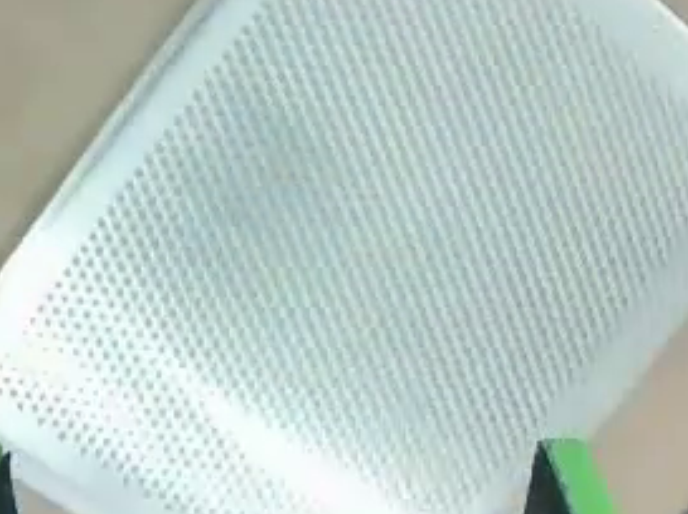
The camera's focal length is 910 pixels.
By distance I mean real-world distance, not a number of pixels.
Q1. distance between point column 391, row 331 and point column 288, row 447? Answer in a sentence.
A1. The real-world distance between point column 391, row 331 and point column 288, row 447 is approximately 8.3 cm.

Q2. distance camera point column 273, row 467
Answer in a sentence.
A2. Point column 273, row 467 sits 48.5 cm from the camera.

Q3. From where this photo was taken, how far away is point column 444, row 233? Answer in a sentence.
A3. In camera coordinates, point column 444, row 233 has a depth of 46.9 cm.

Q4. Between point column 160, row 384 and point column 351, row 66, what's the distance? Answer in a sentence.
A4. The actual distance between point column 160, row 384 and point column 351, row 66 is close to 19.1 cm.

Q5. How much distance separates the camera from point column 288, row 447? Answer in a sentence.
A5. Point column 288, row 447 sits 48.3 cm from the camera.

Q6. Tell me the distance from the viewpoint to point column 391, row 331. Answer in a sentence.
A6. The camera depth at point column 391, row 331 is 47.7 cm.

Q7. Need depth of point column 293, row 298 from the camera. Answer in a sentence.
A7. The range from the camera to point column 293, row 298 is 46.8 cm.

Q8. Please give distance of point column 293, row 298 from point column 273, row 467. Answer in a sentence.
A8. Point column 293, row 298 and point column 273, row 467 are 9.5 cm apart.

